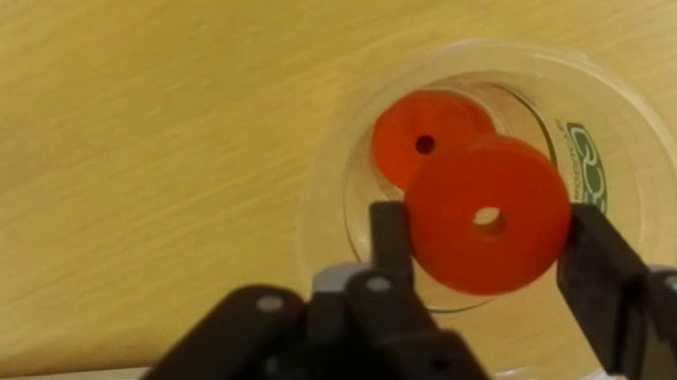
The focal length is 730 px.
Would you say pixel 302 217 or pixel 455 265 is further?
pixel 302 217

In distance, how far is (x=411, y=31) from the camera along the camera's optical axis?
0.863 feet

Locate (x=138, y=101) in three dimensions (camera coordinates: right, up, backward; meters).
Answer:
(-0.074, 0.033, -0.270)

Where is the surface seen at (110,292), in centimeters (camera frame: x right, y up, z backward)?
(-8.9, -4.0, -28.8)

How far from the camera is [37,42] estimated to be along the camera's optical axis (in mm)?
264

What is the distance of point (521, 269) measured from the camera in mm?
169

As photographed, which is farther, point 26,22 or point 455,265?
point 26,22

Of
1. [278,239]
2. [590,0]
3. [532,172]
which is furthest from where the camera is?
[278,239]

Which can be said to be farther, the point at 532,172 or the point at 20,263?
the point at 20,263

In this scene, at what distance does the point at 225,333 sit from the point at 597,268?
0.252ft

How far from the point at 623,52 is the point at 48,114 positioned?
8.44 inches

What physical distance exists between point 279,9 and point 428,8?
54mm

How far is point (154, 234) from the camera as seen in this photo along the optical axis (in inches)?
11.12

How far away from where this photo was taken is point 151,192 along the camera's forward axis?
27.8 cm

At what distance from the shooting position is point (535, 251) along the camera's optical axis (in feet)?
0.552

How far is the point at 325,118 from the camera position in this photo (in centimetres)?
27.1

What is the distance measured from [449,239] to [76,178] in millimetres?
167

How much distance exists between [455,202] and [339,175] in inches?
4.49

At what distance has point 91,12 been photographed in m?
0.262

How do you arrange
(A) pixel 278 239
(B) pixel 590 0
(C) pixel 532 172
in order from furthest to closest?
(A) pixel 278 239, (B) pixel 590 0, (C) pixel 532 172

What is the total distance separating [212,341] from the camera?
11.0 cm

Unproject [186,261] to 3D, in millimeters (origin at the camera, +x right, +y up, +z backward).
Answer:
(-59, -28, -285)
